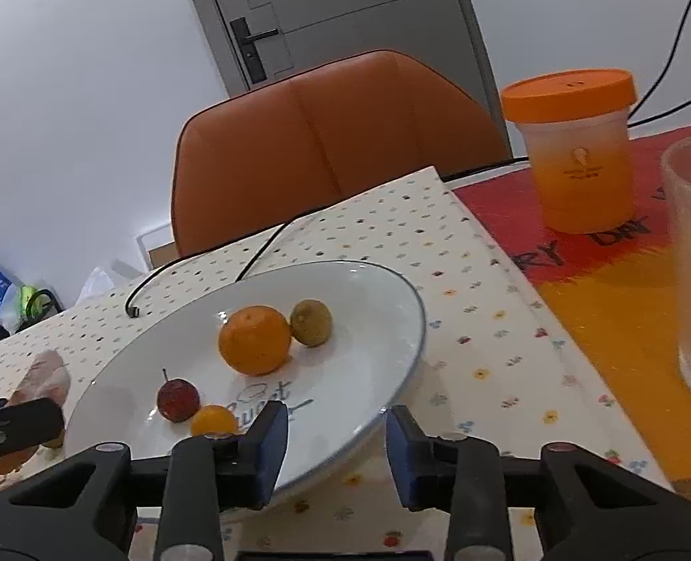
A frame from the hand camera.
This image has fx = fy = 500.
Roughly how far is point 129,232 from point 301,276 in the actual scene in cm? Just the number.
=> 164.6
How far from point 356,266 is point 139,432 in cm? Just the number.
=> 16.5
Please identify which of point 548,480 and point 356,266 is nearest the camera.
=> point 548,480
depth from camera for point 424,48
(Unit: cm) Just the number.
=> 156.0
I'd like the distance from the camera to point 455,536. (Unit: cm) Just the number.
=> 6.2
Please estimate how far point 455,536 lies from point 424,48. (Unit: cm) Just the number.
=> 172.9
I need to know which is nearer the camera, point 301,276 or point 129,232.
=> point 301,276
